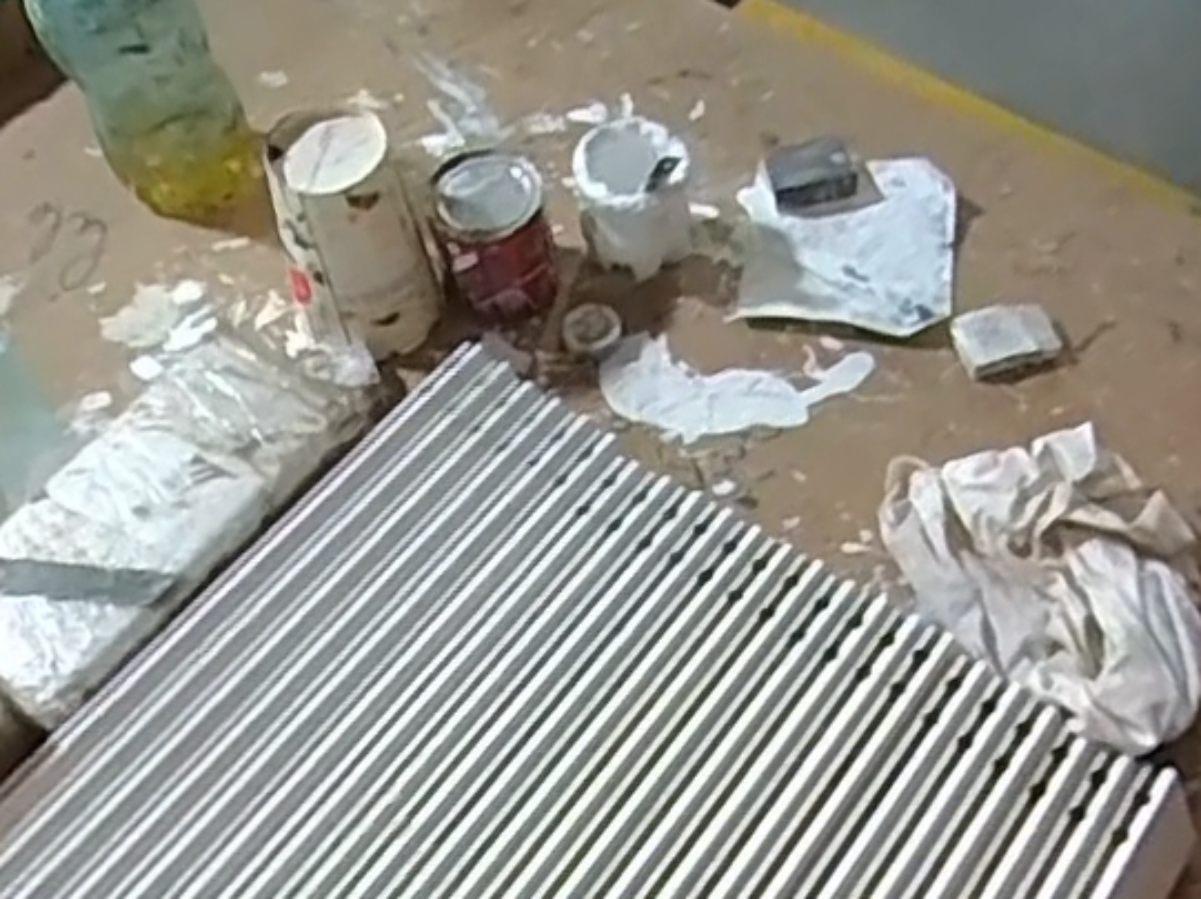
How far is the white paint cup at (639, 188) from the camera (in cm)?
73.0
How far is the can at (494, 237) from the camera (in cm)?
72.1
